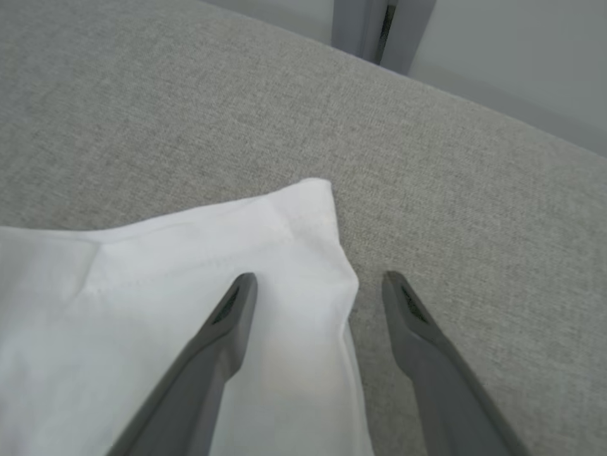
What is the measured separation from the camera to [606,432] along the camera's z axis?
3.39 inches

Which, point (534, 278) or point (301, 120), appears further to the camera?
point (301, 120)

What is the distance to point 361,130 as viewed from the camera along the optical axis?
13.7cm

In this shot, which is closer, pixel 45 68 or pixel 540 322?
pixel 540 322

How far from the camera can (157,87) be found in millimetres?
147

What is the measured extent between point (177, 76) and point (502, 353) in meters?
0.172

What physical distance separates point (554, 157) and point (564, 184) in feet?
0.045

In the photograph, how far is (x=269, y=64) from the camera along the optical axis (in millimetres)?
152

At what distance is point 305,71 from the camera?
0.495ft

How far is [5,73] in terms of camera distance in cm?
14.9

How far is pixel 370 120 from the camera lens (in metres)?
0.140

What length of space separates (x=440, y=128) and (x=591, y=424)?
4.81 inches

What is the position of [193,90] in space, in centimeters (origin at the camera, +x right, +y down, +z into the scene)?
(-4.9, -6.1, 14.5)

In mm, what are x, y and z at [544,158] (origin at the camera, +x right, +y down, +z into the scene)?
(105, -31, 133)

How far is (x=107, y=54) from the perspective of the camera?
15.4 cm

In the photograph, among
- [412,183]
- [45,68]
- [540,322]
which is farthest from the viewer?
[45,68]

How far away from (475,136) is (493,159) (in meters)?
0.013

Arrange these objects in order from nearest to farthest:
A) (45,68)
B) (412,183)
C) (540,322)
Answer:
(540,322)
(412,183)
(45,68)

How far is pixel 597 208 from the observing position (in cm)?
12.4

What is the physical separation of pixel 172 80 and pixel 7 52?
0.279 feet

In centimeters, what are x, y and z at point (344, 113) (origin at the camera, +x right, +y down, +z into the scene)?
(1.8, -5.0, 14.1)

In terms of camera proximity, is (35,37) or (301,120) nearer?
(301,120)

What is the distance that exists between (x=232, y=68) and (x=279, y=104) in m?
0.031
